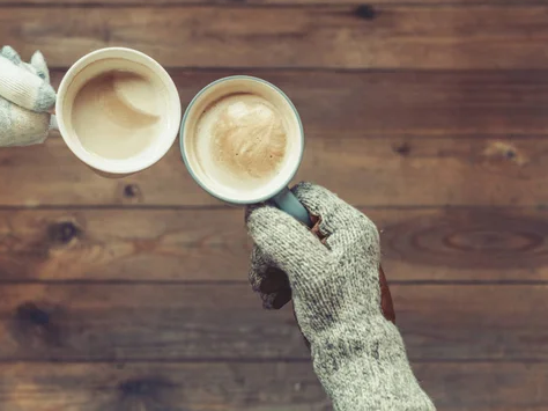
Before I do anything, I need to know how wide the blue ceramic mug at column 238, row 186 is. Give it in cm. Number only.
Answer: 8.7
Does the white ceramic mug at column 101, row 68 have a width larger than 5.7 cm?
Answer: yes
Guess how far the mug rim at column 191, row 169 is from the lens. Give it in cm. Number only.
Answer: 73.6
How wide should I open the fingers to get around the mug rim at column 191, row 169? Give it in cm. Number only.
Answer: 9.0
Depth to the white ceramic mug at column 101, row 68, please. Give it in cm. Number only.
Answer: 75.2
Checking: how far is the blue ceramic mug at column 238, row 186 from my camera right now? Give it in cm. Number only.
Answer: 74.5
